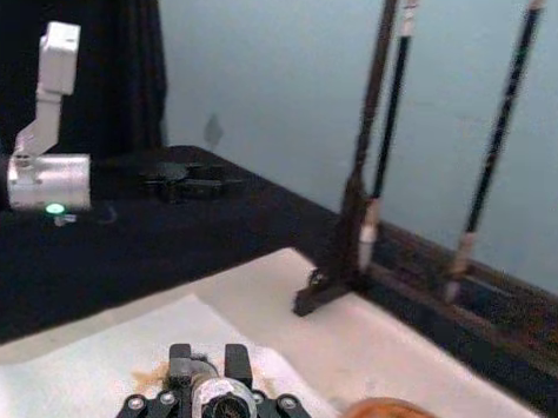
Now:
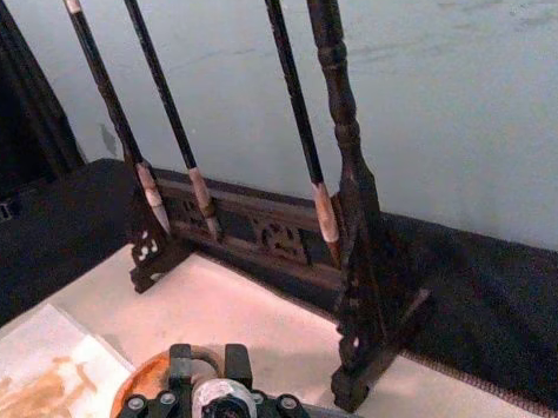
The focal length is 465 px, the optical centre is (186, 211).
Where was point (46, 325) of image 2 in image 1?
[196, 316]
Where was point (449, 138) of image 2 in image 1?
out of view
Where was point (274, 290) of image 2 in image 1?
[464, 364]
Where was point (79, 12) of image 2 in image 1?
[408, 37]
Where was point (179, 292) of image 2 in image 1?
[348, 330]
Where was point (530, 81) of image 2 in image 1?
out of view
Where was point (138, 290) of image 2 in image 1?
[297, 312]
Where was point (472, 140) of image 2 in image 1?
out of view
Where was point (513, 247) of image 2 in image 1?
out of view
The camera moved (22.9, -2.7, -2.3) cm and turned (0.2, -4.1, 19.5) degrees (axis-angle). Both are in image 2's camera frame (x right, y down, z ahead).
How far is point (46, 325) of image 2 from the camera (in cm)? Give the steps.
In image 1: (196, 316)
Lens distortion: small
Without the rotation = (196, 316) rotated by (-0.2, 4.1, -19.5) degrees = (264, 303)
Disparity in x = 264 - 46 = 218 px
Pixels from centre = 264 - 186 = 78 px
Depth = (focal length * move right - pixels from centre * move ahead) / disparity = (465 * 22.9 - 78 * (-2.3)) / 218 = (10648.5 - (-179.4)) / 218 = 10827.9 / 218 = 49.7 cm
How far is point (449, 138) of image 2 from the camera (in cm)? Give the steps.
In image 1: out of view, so can't triangulate
Depth by eye ≈ 36.4 cm
